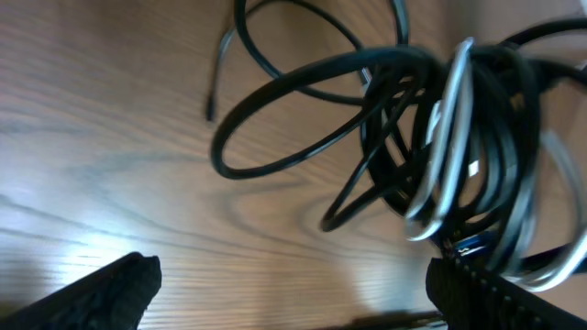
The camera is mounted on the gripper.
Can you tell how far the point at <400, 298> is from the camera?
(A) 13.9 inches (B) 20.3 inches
B

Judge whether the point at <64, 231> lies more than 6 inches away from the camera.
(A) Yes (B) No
A

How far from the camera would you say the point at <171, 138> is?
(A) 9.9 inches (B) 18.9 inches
A

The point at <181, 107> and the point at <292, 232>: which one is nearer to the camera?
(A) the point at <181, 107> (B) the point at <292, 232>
A

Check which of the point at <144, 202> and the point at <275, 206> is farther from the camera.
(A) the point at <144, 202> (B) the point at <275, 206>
B

